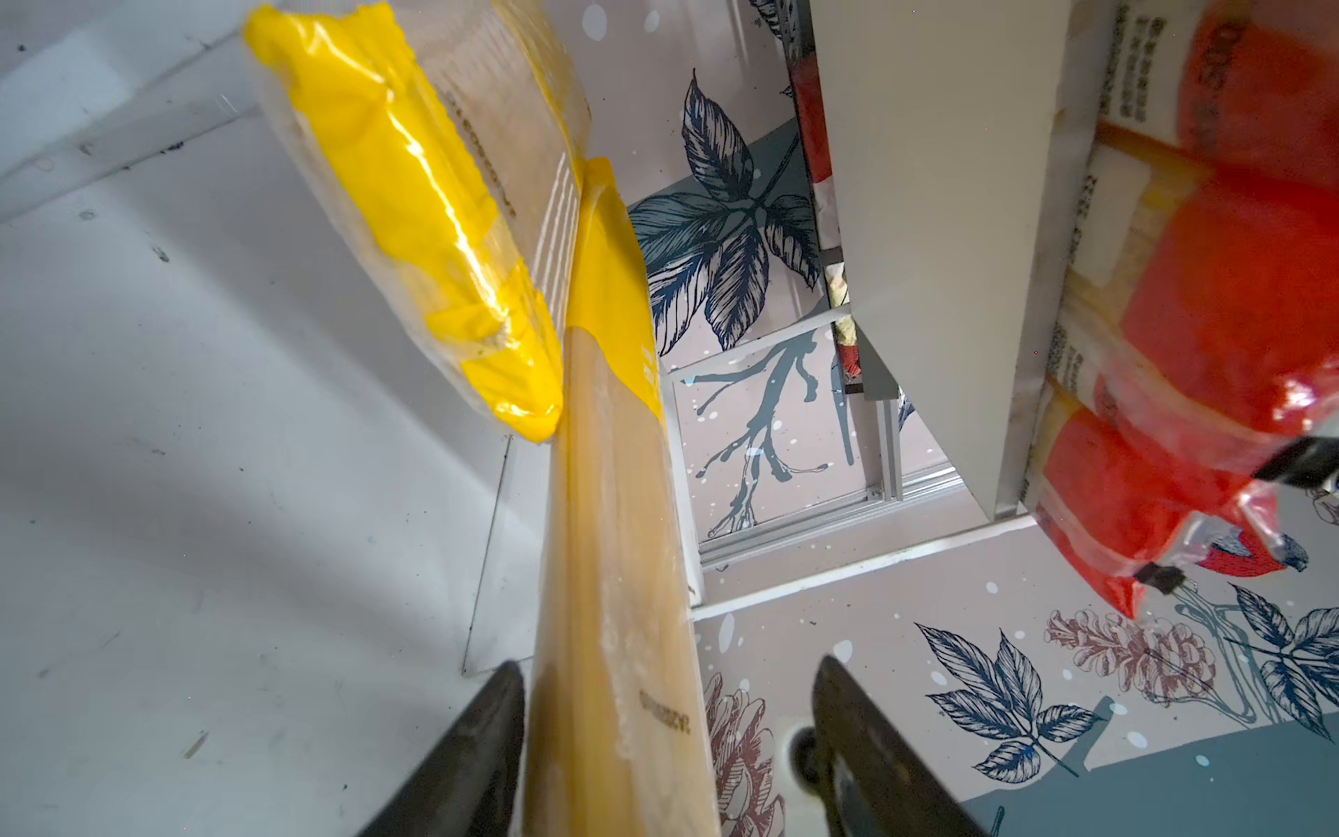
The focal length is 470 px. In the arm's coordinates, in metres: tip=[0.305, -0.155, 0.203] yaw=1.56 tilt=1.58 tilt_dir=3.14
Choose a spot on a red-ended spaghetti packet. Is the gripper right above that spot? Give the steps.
Red-ended spaghetti packet: at (1224, 71)
Where the gripper would land: below the image
Error right in the image ≈ -0.053 m
Error up in the image ≈ 0.046 m
Image right, in the arm's axes = (cos(yaw), sin(yaw)) = (cos(1.56), sin(1.56)) = (0.011, 1.000)
Image up, in the arm's axes = (-sin(yaw), cos(yaw)) = (-1.000, 0.011)
Move = error right * image right + error up * image up = -0.053 * (0.011, 1.000) + 0.046 * (-1.000, 0.011) = (-0.047, -0.052) m
Target = tip + move = (0.305, -0.155) + (-0.047, -0.052) = (0.258, -0.207) m
Distance to move = sqrt((-0.047)^2 + (-0.052)^2) = 0.070 m
Lined up (within 0.02 m)? 0.070 >= 0.02, so no
